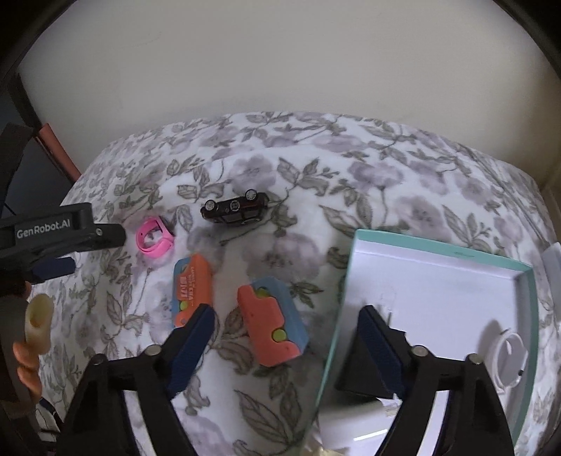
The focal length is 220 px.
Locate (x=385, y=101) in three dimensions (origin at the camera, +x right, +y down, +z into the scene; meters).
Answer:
(0.176, -0.252, 0.282)

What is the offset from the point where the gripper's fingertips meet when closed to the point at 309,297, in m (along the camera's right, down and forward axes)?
(0.020, 0.007, 0.053)

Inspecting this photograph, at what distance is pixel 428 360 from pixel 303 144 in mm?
297

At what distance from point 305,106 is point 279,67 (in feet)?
0.305

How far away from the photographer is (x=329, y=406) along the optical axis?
11.3 cm

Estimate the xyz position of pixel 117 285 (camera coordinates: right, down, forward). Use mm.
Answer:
(-220, 51, 219)

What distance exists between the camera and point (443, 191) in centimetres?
21.4

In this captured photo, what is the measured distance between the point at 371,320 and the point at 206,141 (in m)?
0.382

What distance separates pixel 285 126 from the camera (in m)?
0.320

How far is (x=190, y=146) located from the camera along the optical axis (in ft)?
1.132

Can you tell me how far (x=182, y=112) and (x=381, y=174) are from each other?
47.9 cm

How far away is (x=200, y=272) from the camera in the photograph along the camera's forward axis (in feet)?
0.618

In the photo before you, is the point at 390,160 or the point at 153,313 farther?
the point at 390,160

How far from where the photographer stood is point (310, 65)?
0.896 feet

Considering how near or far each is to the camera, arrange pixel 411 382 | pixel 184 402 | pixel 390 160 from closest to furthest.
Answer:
1. pixel 411 382
2. pixel 184 402
3. pixel 390 160

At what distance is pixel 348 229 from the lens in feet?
0.683

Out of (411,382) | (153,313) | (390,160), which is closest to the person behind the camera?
(411,382)

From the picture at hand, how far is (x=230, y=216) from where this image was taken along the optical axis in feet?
0.693

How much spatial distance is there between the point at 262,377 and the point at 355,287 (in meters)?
0.109

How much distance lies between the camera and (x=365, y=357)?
0.124m

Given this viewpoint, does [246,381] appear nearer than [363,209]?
Yes

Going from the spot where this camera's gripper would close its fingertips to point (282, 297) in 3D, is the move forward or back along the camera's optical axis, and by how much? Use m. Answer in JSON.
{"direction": "forward", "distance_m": 0.038}

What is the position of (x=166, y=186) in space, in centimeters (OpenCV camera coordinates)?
(-18.3, -9.3, 29.1)

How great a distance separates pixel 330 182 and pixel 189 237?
17.6 centimetres

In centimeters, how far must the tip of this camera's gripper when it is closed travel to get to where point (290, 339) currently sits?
3.8

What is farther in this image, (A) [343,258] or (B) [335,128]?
(B) [335,128]

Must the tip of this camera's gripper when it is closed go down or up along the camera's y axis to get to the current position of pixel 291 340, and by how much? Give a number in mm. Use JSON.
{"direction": "down", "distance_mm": 32}
